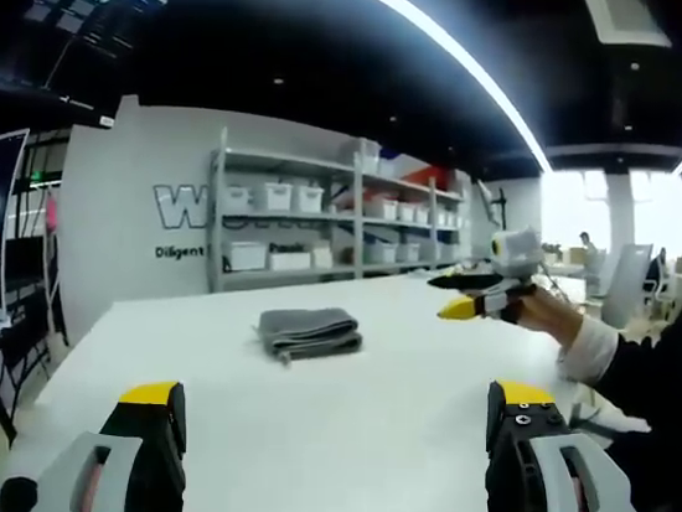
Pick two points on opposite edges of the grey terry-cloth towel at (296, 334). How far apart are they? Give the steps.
Physical size ≈ 18.2 cm
Endpoints: (259, 335), (357, 333)
Size in the image = √((357 − 259)² + (335 − 333)²) = 98 px
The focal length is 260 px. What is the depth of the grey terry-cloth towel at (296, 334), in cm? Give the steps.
Depth = focal length × physical size ÷ size in the image = 260 × 18.2 ÷ 98 = 48.3 cm
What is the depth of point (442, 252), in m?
4.182
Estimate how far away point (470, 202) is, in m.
5.125
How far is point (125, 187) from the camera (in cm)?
191.9
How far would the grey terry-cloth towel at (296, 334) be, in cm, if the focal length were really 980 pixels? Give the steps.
Depth = focal length × physical size ÷ size in the image = 980 × 18.2 ÷ 98 = 182.0 cm
